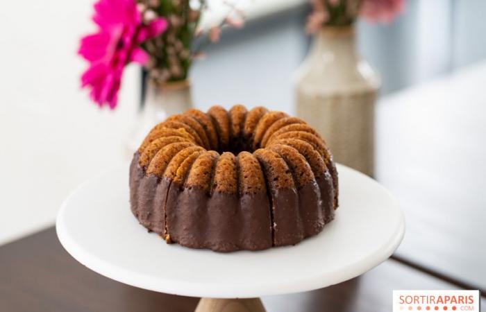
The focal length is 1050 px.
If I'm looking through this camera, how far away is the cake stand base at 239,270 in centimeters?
82.9 cm
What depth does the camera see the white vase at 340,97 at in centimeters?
130.7 cm
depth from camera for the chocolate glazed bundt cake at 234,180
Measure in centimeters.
87.2 cm
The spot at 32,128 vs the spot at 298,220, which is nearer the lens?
The spot at 298,220
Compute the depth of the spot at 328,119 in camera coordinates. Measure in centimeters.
132.1 cm
